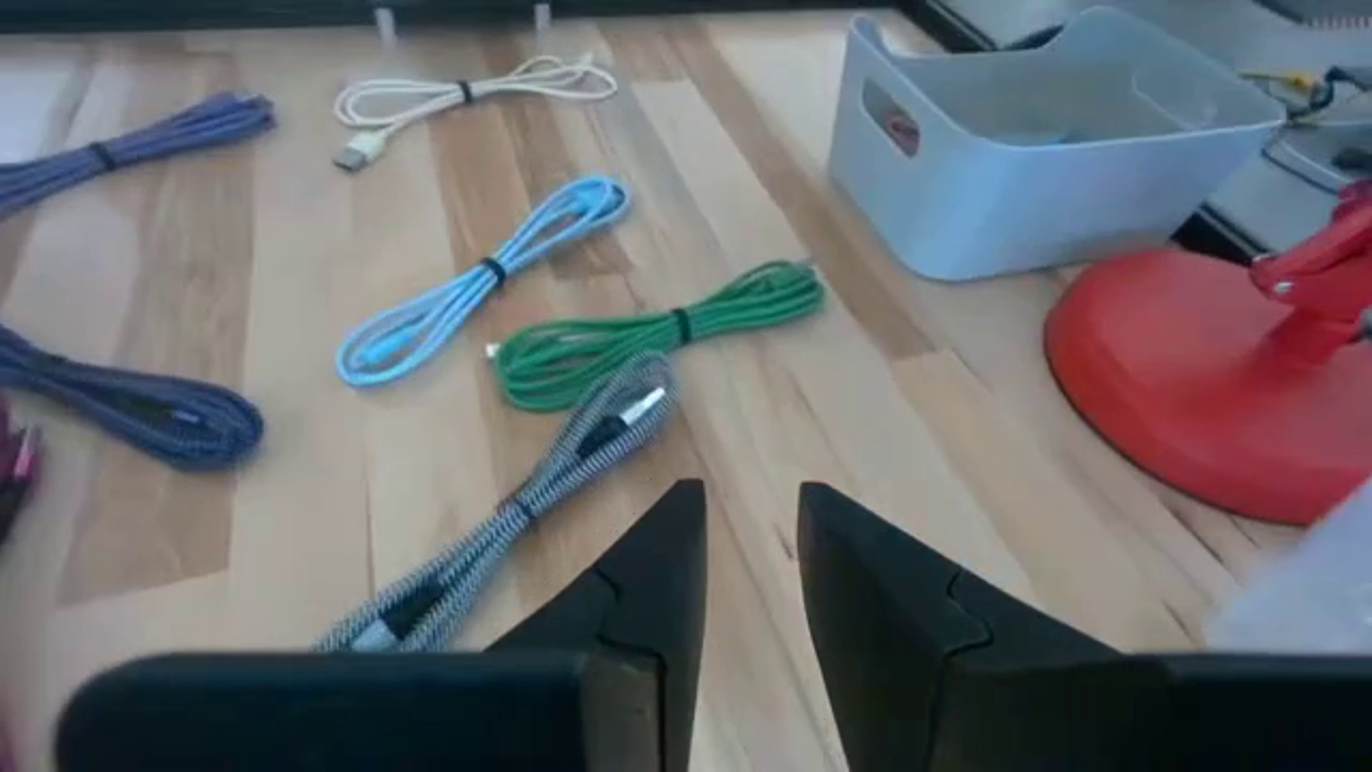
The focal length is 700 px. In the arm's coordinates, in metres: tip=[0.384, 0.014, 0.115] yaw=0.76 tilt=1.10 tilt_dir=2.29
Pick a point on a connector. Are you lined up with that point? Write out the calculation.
Connector: at (365, 146)
Spot straight below the gripper: (685, 752)
Offset right in the picture ≈ -0.177 m
Offset up in the picture ≈ 0.297 m
Picture right, in the arm's axes = (cos(yaw), sin(yaw)) = (cos(0.76), sin(0.76)) = (0.725, 0.689)
Picture up, in the arm's axes = (-sin(yaw), cos(yaw)) = (-0.689, 0.725)
Move = offset right × picture right + offset up × picture up = -0.177 × (0.725, 0.689) + 0.297 × (-0.689, 0.725) = (-0.333, 0.093) m
New position = tip + move = (0.384, 0.014) + (-0.333, 0.093) = (0.051, 0.107) m
Length of the move = √((-0.333)² + 0.093²) = 0.346 m
Lined up (within 0.02 m)? 0.346 ≥ 0.02, so no
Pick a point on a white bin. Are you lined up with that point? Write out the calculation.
White bin: at (1025, 159)
Spot straight below the gripper: (685, 752)
Offset right in the picture ≈ 0.140 m
Offset up in the picture ≈ 0.216 m
Picture right, in the arm's axes = (cos(yaw), sin(yaw)) = (cos(0.76), sin(0.76)) = (0.725, 0.689)
Picture up, in the arm's axes = (-sin(yaw), cos(yaw)) = (-0.689, 0.725)
Move = offset right × picture right + offset up × picture up = 0.140 × (0.725, 0.689) + 0.216 × (-0.689, 0.725) = (-0.047, 0.253) m
New position = tip + move = (0.384, 0.014) + (-0.047, 0.253) = (0.337, 0.267) m
Length of the move = √((-0.047)² + 0.253²) = 0.257 m
Lined up (within 0.02 m)? 0.257 ≥ 0.02, so no
